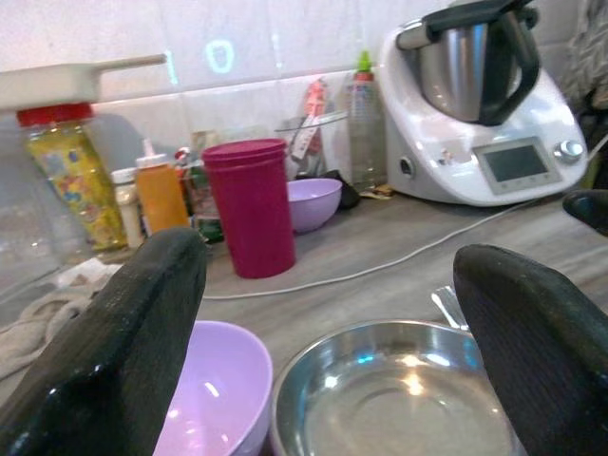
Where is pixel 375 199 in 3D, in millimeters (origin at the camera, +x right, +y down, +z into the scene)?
(130, -55, 737)

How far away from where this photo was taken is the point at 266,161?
1.445ft

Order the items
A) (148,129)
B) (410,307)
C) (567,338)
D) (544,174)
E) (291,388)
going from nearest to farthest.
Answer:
1. (567,338)
2. (291,388)
3. (410,307)
4. (544,174)
5. (148,129)

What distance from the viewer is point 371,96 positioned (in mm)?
757

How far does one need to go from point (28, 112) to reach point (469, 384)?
66.0 centimetres

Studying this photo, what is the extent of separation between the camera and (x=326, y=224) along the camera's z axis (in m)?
0.637

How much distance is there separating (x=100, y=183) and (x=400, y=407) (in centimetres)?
57.4

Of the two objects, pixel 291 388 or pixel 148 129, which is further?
pixel 148 129

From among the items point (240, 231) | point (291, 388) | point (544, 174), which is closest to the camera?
point (291, 388)

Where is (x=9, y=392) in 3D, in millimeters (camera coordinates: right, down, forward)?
(-261, 144, 335)

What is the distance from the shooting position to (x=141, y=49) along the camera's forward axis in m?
0.670

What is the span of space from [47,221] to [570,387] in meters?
0.732

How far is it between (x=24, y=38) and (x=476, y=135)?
73.7 cm

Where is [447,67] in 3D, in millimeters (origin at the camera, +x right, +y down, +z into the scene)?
(225, -256, 614)

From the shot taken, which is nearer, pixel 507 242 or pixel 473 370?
pixel 473 370

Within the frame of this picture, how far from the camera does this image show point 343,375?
0.276 meters

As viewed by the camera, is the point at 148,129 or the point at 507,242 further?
the point at 148,129

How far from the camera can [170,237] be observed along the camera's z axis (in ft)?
0.286

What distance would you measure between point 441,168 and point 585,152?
0.812 feet

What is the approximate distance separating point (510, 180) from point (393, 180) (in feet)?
0.697

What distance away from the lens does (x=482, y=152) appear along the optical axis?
59.5cm

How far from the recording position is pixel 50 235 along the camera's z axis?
62.7cm

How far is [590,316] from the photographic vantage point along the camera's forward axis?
0.064 meters
